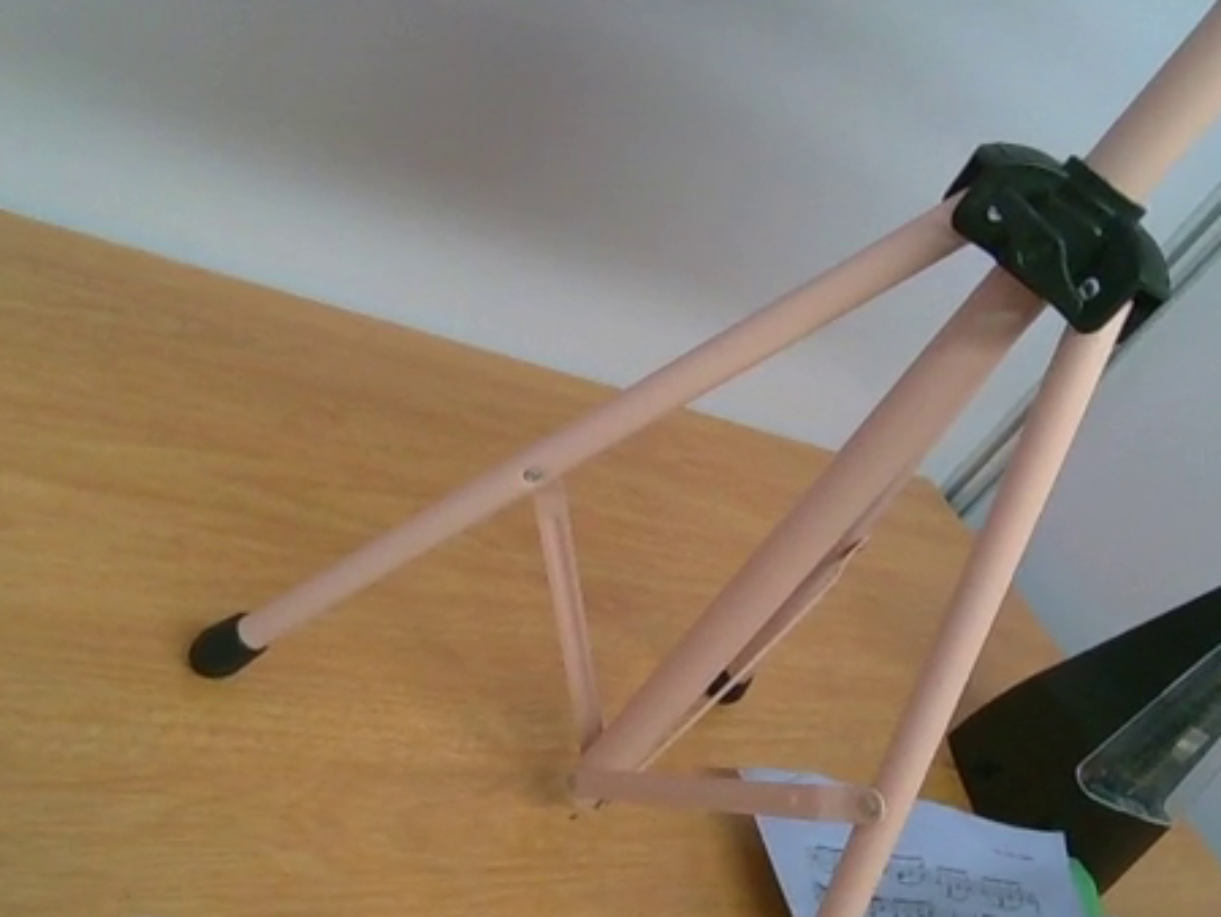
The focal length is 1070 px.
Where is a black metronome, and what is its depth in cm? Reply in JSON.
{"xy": [1121, 731], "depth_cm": 56.9}
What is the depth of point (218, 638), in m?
0.390
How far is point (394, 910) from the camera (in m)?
0.372
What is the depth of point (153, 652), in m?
0.392
